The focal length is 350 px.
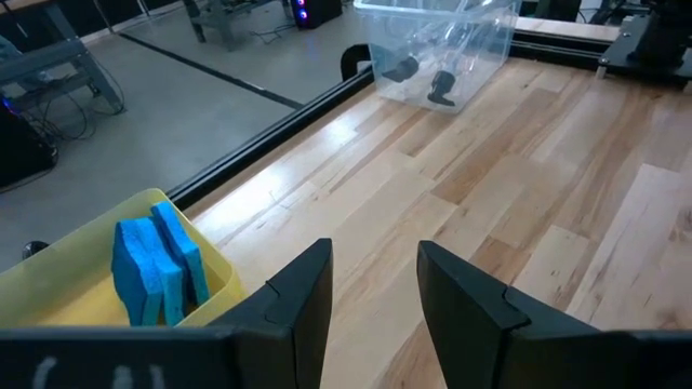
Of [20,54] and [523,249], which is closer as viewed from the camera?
[523,249]

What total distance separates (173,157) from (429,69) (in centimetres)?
202.8

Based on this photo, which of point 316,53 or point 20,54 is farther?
point 316,53

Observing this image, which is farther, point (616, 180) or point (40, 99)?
point (40, 99)

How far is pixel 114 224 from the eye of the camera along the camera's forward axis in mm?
367

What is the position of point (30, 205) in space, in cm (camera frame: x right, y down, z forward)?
(-181.4, 4.8, 198.0)

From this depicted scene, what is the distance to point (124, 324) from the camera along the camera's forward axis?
0.339 metres

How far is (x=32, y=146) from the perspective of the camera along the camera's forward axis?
2144mm

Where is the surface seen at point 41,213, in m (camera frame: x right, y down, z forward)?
(-1.698, 0.088, 1.917)

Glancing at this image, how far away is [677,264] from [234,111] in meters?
2.476

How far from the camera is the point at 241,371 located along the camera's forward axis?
0.118 ft

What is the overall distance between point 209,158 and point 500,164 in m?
1.935

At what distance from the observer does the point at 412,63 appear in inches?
19.43

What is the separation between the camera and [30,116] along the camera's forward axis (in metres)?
2.503

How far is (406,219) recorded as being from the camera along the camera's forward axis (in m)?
0.387

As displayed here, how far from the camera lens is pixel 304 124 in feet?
1.807

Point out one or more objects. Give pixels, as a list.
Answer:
- yellow bin (222, 285)

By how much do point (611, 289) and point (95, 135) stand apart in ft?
9.891
